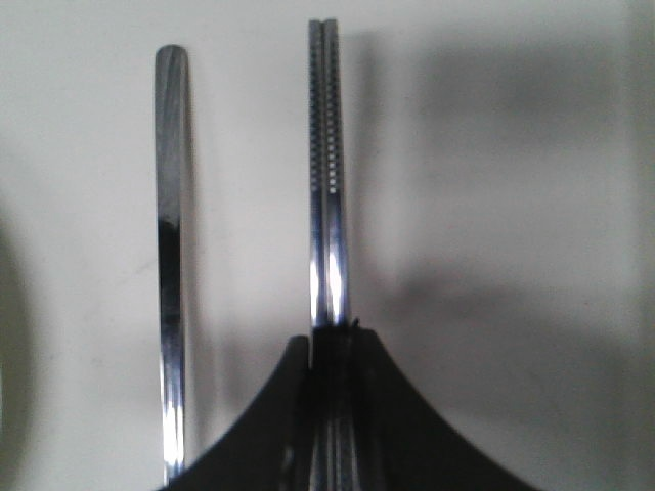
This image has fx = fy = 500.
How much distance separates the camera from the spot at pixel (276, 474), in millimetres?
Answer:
It's roughly 64 millimetres from the lens.
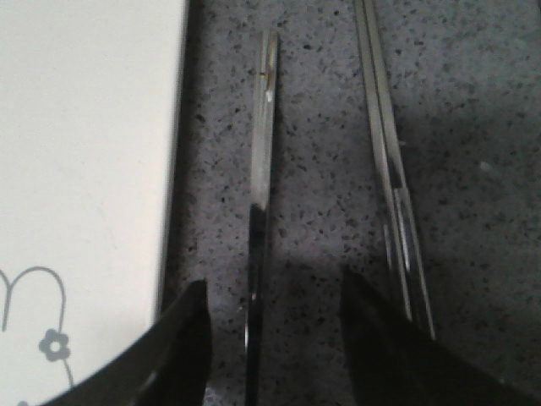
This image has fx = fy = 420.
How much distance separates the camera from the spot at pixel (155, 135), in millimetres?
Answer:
It's roughly 160 millimetres from the lens.
